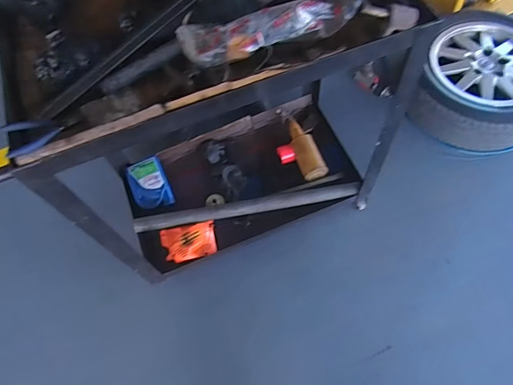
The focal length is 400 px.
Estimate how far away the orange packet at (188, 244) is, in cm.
132.5
